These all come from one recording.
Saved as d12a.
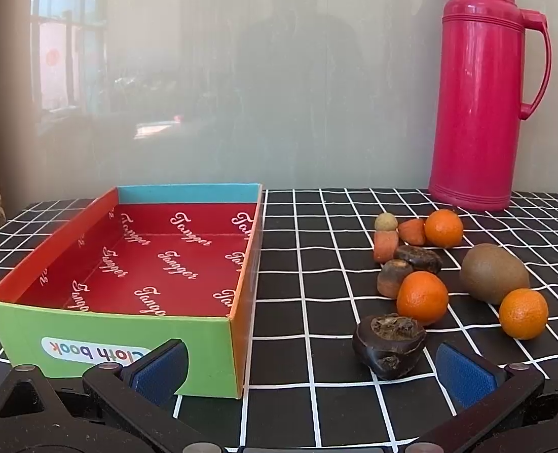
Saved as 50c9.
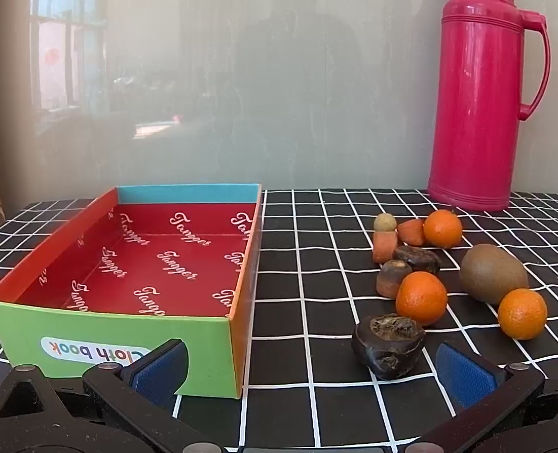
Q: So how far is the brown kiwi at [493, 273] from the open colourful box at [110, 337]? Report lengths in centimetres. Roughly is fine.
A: 27
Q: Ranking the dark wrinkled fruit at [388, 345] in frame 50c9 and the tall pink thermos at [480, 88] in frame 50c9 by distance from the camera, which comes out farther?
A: tall pink thermos
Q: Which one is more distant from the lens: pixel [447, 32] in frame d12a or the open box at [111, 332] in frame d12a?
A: pixel [447, 32] in frame d12a
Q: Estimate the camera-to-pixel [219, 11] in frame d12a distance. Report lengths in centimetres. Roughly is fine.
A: 52
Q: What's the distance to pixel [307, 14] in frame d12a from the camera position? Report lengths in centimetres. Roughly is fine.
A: 52
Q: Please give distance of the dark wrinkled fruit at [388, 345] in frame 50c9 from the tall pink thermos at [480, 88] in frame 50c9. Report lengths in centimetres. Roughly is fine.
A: 42
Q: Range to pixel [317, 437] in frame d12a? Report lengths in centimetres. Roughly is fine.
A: 18
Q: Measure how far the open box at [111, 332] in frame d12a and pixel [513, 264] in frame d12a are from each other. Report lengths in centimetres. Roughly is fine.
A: 29
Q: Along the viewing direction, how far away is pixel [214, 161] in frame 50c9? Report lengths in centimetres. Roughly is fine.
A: 61
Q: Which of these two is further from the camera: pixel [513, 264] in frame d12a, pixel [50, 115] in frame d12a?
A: pixel [50, 115] in frame d12a
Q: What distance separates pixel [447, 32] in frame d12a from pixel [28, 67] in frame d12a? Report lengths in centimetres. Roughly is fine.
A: 70
